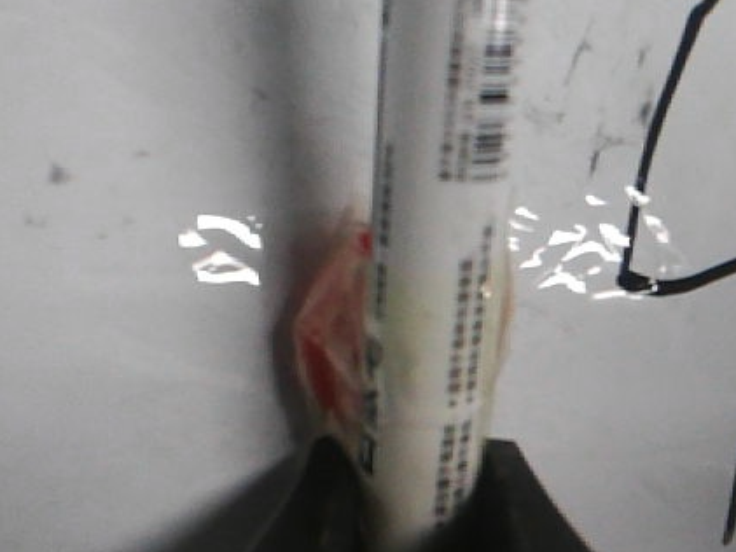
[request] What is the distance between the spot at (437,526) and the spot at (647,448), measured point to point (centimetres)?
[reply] 7cm
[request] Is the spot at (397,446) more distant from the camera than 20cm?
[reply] no
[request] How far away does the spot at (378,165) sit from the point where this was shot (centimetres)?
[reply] 9cm
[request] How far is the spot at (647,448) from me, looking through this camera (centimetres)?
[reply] 15cm
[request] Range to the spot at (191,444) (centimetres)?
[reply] 12cm
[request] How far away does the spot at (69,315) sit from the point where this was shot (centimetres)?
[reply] 11cm
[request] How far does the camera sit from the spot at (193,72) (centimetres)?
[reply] 11cm
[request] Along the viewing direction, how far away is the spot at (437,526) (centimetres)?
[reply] 10cm
